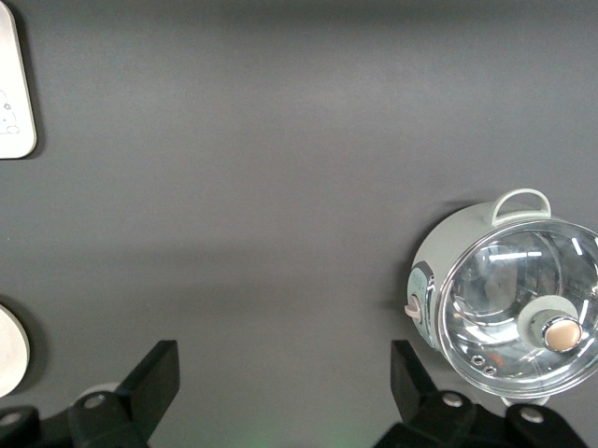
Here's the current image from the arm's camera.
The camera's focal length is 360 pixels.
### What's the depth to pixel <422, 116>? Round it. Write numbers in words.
Fifty-two centimetres.

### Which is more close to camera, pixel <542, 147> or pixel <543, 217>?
Pixel <543, 217>.

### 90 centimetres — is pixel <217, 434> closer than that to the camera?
Yes.

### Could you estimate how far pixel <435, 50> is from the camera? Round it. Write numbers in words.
Fifty centimetres.

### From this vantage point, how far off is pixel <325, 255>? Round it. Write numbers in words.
Fifty-seven centimetres.

